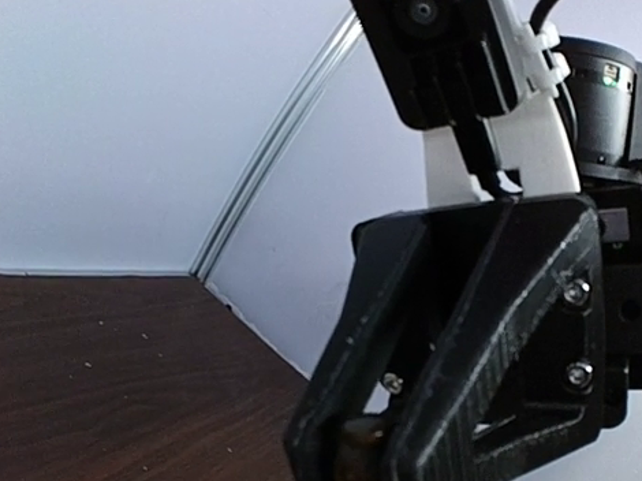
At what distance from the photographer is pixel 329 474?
0.069 metres

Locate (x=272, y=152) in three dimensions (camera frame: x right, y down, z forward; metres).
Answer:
(-0.087, -0.155, 0.803)

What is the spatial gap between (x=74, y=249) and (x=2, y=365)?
0.821 ft

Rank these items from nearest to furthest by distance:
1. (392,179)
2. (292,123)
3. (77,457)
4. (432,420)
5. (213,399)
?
(432,420), (77,457), (213,399), (392,179), (292,123)

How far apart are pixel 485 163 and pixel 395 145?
606 mm

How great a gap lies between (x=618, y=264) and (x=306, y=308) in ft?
2.194

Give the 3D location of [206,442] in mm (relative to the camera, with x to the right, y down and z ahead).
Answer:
(-121, 202, 430)

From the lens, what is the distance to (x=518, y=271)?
0.083 metres

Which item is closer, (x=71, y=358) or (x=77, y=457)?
(x=77, y=457)

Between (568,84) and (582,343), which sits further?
(568,84)

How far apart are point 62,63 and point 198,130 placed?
0.255m

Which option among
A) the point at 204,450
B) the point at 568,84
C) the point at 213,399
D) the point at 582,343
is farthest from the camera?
the point at 213,399

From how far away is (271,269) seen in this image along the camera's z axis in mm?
797

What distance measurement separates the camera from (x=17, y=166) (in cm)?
44.4

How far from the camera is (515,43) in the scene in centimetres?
10.6

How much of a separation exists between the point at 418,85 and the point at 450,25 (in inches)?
0.75

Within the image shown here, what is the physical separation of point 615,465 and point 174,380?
63.4 cm

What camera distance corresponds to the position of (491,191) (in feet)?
0.452

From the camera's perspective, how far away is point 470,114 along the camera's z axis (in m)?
0.114

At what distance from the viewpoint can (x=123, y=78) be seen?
504 mm

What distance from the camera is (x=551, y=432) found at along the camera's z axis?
0.278ft

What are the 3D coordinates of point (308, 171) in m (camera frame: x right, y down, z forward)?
(-0.023, -0.118, 0.784)

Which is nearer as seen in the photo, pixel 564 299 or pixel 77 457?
pixel 564 299
